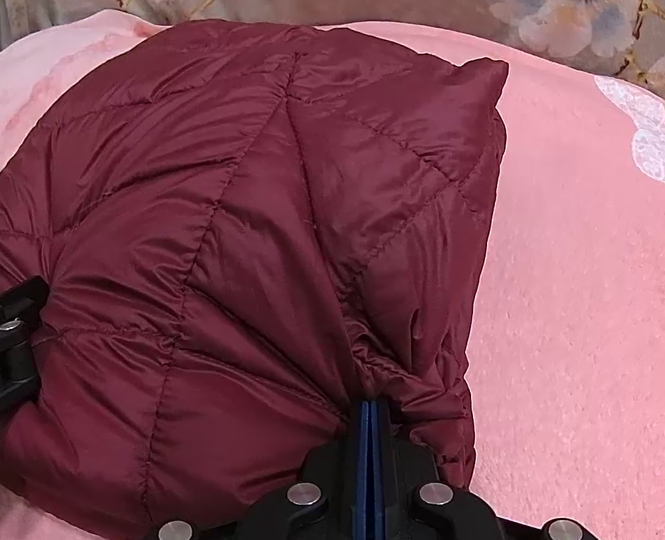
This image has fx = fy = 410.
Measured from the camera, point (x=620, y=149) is 29.9cm away.
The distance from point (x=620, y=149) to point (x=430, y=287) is 32.4cm.
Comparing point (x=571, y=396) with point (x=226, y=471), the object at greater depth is point (x=571, y=396).
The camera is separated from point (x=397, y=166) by 11.7cm.
